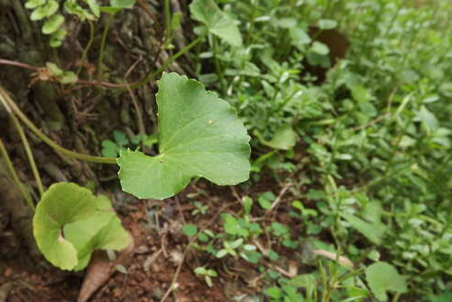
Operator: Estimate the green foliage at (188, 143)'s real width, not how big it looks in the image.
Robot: 1.8 inches
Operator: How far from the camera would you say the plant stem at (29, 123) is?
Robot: 8.1 inches
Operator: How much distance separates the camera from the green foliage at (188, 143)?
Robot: 6.9 inches
